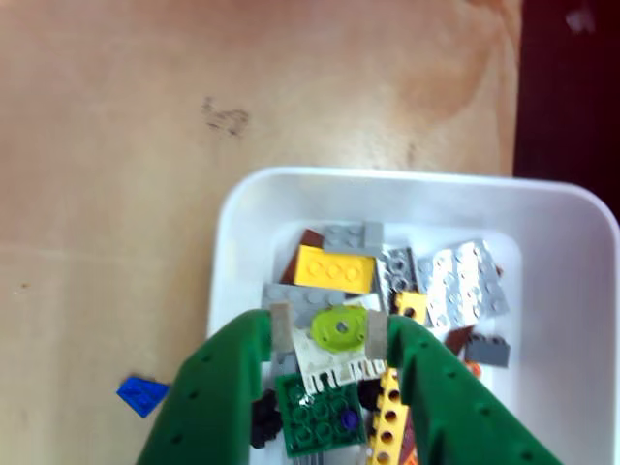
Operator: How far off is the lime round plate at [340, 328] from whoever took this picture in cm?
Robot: 16.8 cm
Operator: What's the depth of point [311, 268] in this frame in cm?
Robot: 17.8 cm
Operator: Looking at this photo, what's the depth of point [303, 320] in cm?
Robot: 17.2 cm
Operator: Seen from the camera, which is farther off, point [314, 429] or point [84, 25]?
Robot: point [84, 25]
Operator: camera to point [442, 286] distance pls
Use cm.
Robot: 17.9 cm
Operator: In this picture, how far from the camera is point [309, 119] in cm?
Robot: 21.4 cm
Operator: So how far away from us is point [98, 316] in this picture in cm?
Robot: 19.0 cm
